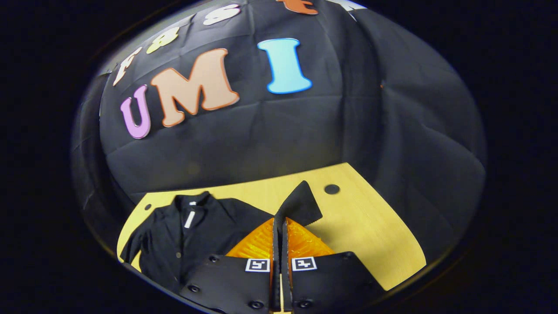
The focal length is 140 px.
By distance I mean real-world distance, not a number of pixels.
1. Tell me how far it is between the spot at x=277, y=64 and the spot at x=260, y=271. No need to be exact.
about 61 cm
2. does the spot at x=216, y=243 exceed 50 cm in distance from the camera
nope
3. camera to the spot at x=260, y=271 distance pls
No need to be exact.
about 6 cm
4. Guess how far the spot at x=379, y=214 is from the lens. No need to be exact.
about 31 cm
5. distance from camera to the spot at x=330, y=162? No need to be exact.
about 62 cm
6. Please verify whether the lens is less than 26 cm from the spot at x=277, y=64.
nope
